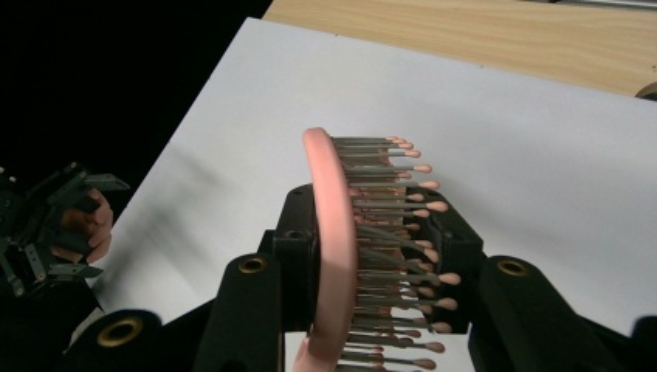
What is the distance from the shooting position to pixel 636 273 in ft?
0.76

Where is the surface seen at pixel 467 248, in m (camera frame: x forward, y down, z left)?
(0.077, 0.014, -0.032)

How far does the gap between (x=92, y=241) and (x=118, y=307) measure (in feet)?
0.41

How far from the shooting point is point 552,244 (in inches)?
10.21

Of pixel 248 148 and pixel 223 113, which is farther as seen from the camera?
pixel 223 113

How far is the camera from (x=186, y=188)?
0.49m

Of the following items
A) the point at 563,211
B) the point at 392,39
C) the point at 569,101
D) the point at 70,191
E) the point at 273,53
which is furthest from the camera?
the point at 273,53

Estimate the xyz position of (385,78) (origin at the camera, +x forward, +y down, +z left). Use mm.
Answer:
(383, -124, -66)

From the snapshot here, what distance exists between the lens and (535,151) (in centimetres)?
28.5

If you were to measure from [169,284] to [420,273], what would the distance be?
1.455 feet

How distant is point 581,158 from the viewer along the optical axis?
26.7cm

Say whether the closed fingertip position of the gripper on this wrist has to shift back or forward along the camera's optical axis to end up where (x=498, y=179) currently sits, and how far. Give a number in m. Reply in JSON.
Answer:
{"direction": "forward", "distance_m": 0.180}

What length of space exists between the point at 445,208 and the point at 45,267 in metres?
0.40

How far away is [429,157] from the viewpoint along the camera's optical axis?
0.33 meters

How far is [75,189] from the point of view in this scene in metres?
0.37

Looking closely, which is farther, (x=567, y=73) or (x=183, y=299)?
(x=183, y=299)

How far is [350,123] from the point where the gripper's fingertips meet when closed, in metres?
0.28

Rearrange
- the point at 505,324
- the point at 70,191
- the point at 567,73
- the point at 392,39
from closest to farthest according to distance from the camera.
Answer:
1. the point at 505,324
2. the point at 567,73
3. the point at 70,191
4. the point at 392,39

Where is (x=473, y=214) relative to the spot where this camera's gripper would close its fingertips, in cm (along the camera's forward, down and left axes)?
(18.1, 1.6, -11.9)

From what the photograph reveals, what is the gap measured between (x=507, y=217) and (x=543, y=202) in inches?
1.15

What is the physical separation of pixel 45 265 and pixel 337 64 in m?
0.38

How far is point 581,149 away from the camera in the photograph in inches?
10.60

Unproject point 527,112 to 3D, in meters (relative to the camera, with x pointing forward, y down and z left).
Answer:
(0.298, -0.067, -0.179)

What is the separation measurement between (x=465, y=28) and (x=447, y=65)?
0.07 m

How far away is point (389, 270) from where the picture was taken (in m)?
0.09

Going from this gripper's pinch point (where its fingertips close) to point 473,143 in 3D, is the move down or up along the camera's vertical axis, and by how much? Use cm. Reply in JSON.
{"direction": "up", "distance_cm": 4.9}
